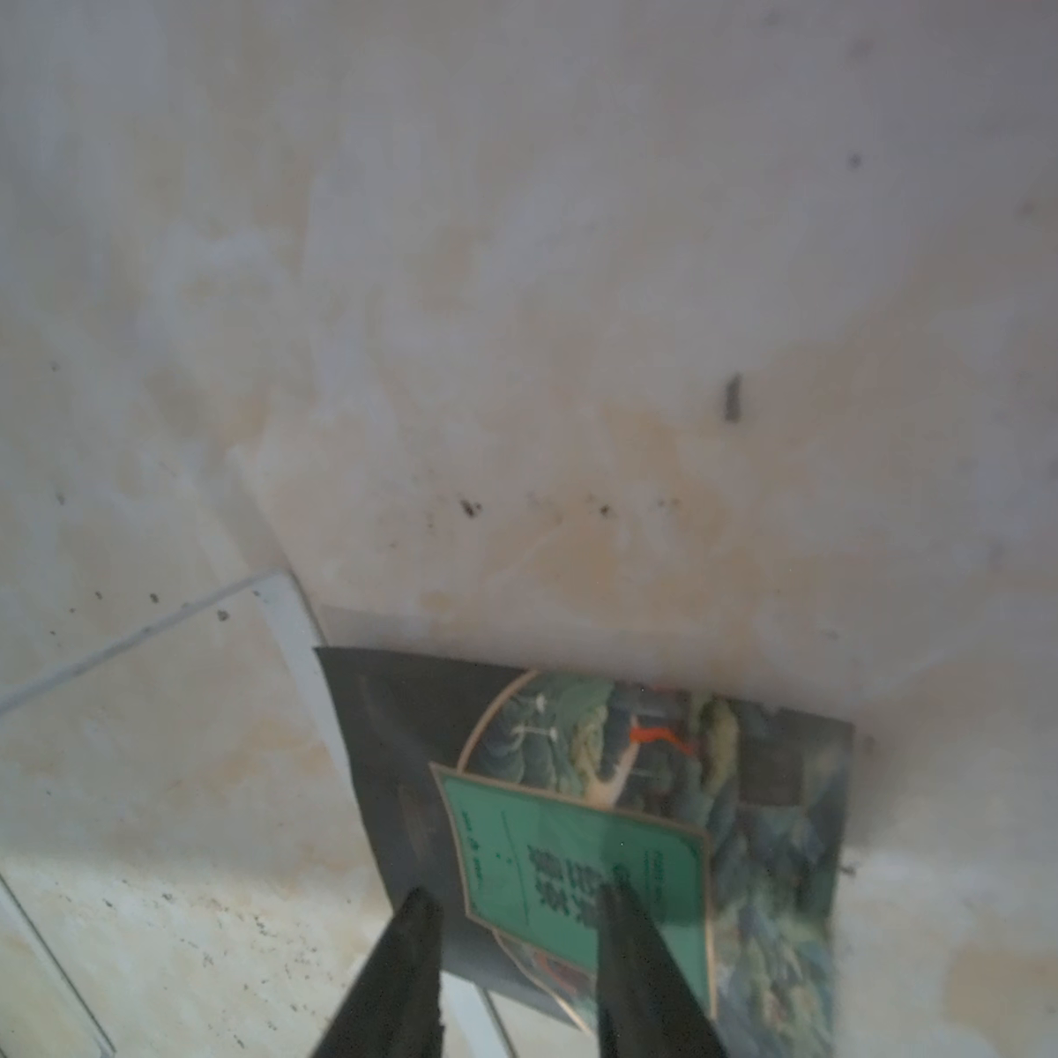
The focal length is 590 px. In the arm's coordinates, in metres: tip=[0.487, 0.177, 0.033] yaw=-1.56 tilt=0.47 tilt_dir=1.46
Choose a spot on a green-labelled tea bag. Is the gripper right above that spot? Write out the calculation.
Green-labelled tea bag: at (651, 805)
Spot straight below the gripper: (562, 834)
Error right in the picture ≈ 0.015 m
Error up in the picture ≈ 0.013 m
Picture right, in the arm's axes = (cos(yaw), sin(yaw)) = (cos(-1.56), sin(-1.56)) = (0.011, -1.000)
Picture up, in the arm's axes = (-sin(yaw), cos(yaw)) = (1.000, 0.011)
Move = error right × picture right + error up × picture up = 0.015 × (0.011, -1.000) + 0.013 × (1.000, 0.011) = (0.013, -0.015) m
Target = tip + move = (0.487, 0.177) + (0.013, -0.015) = (0.500, 0.162) m
Length of the move = √(0.013² + (-0.015)²) = 0.01985 m
Lined up (within 0.02 m)? 0.01985 < 0.02, so yes
